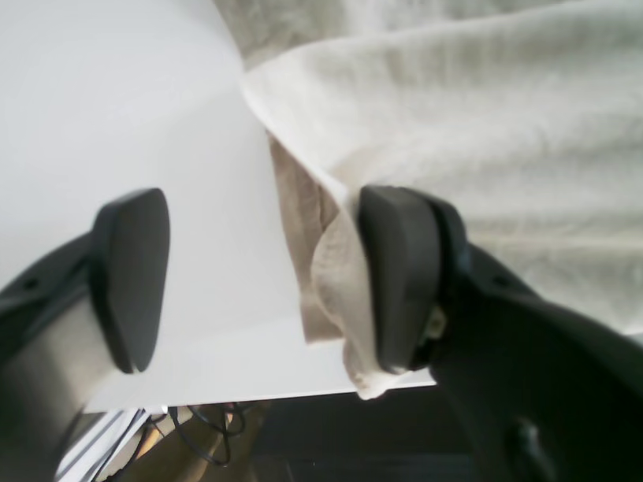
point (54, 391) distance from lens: 2.8 inches
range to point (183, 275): 8.2 inches
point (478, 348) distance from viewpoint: 3.2 inches
